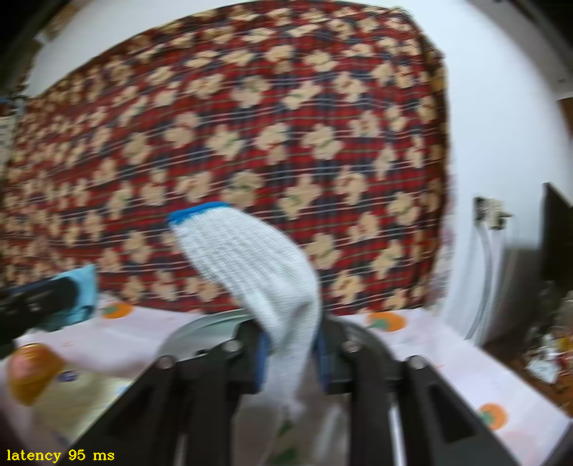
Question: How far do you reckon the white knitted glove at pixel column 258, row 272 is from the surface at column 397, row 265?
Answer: 17.3 inches

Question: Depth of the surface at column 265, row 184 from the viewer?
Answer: 15.2 inches

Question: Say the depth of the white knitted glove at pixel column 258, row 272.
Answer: 3.7 inches

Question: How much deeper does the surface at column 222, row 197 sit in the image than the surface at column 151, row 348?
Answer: 3.6 inches

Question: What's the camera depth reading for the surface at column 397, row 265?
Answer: 17.7 inches

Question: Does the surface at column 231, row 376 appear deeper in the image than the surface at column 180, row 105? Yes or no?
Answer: no

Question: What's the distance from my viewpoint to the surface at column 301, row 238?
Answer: 16.5 inches

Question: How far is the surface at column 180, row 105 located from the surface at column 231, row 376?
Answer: 18.5 inches

